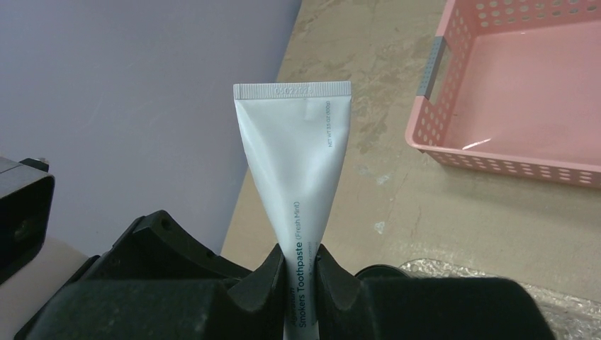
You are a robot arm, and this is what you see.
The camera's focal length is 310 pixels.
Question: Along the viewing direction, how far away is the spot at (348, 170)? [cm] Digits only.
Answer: 49.6

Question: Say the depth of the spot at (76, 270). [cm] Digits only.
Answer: 14.6

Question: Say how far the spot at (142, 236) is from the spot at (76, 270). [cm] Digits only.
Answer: 3.1

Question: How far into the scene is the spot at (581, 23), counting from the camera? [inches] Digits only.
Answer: 13.6

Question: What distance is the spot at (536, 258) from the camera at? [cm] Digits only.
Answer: 31.1

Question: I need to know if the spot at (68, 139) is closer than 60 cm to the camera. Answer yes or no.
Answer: yes

